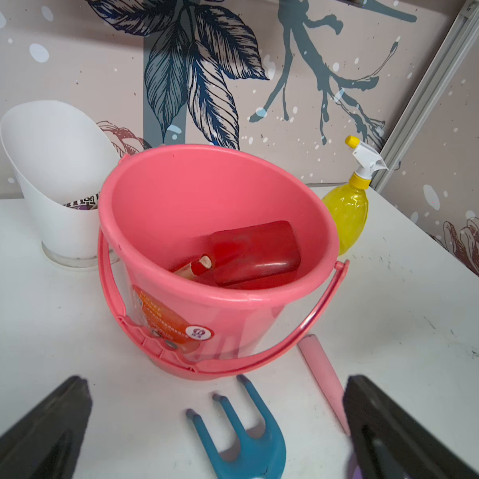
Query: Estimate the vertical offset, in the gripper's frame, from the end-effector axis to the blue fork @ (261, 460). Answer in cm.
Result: down 19.0 centimeters
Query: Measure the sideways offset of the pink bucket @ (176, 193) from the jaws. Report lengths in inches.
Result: left 2.0 inches
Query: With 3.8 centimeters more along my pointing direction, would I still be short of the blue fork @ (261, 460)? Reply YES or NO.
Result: YES
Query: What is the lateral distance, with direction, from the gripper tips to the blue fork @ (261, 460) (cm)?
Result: right 3.9 centimeters
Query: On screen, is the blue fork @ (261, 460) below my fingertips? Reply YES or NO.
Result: YES
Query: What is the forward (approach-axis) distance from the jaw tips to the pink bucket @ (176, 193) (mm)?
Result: about 244 millimeters
